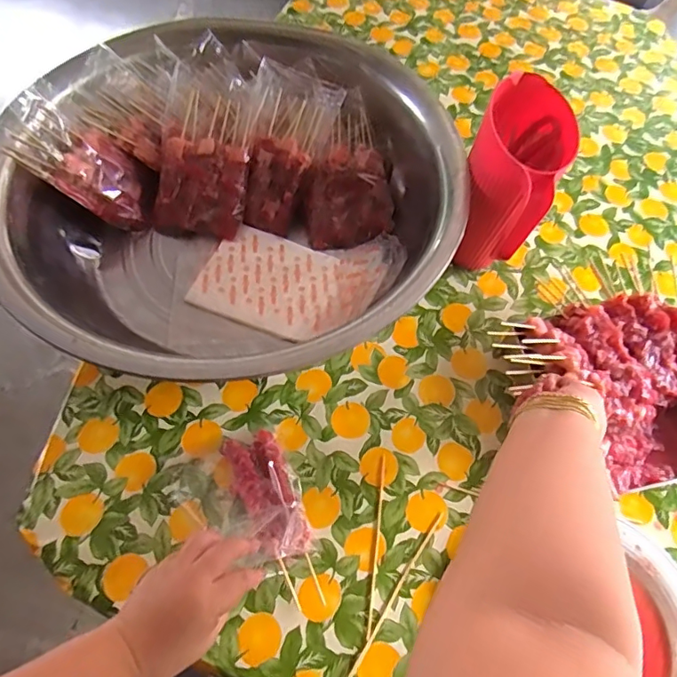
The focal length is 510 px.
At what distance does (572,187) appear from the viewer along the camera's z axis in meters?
0.864

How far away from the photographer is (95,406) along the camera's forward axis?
25.59 inches

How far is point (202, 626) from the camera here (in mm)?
441

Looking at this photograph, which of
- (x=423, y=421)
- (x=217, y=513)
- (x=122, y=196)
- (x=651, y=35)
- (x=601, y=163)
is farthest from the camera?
(x=651, y=35)

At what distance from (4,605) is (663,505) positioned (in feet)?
4.678

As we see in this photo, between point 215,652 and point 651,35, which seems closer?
point 215,652

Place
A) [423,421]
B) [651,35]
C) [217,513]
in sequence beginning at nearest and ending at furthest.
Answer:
[217,513] → [423,421] → [651,35]

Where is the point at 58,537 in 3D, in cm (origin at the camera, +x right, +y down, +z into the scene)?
(-31.2, 22.1, 57.2)

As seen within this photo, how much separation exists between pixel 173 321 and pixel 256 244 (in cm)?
16.6

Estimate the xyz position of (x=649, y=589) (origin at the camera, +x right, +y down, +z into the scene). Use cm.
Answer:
(33.7, 27.2, 55.8)

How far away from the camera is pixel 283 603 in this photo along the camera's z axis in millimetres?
552

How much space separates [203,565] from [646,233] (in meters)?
0.809

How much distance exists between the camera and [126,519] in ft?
1.923

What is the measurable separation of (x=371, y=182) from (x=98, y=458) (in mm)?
526

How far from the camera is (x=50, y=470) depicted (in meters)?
0.607

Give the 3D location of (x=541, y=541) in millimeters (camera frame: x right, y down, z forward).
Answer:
(129, 129, 328)

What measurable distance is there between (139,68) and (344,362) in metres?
0.535

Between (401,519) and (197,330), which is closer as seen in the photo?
(401,519)

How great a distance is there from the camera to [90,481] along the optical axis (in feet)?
1.976

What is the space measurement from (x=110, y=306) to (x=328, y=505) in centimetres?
39.7

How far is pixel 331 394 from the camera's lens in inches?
26.31

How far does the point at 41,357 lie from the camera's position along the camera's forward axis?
1.390 m

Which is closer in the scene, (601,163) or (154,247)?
(154,247)
